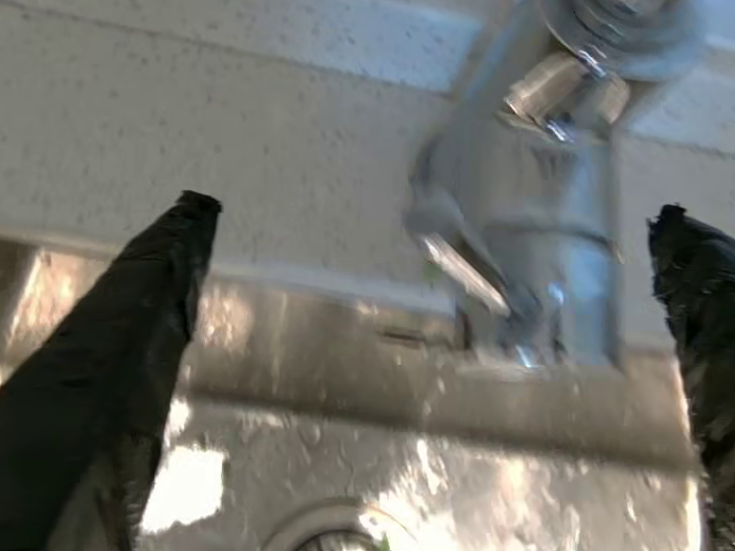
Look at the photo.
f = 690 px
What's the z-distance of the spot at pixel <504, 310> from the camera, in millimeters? ~162 millimeters
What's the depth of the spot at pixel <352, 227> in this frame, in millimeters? ~249 millimeters
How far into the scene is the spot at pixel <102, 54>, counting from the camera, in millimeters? ~251 millimeters
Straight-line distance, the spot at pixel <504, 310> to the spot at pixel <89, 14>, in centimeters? ~19.1 centimeters
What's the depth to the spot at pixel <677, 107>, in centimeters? ~26.7 centimeters
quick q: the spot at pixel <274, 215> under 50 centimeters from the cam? Yes
